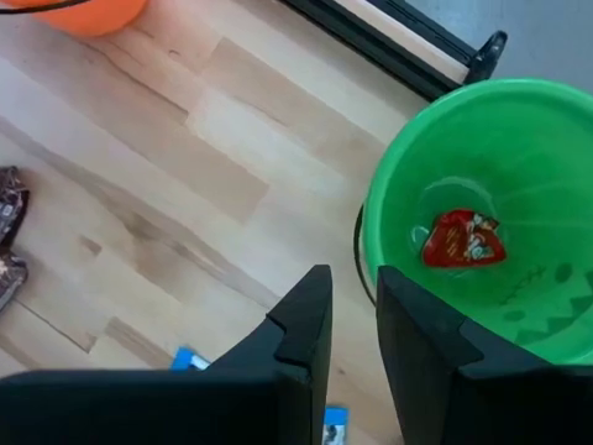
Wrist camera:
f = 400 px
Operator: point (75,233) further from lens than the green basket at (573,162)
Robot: yes
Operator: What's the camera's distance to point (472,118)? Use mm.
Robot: 240 mm, roughly.
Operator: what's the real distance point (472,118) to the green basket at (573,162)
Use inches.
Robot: Roughly 3 in in a straight line.
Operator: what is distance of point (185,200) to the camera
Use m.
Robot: Approximately 0.37 m.
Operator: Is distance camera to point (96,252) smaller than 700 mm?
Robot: yes
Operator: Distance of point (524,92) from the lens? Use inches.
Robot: Maybe 8 in.
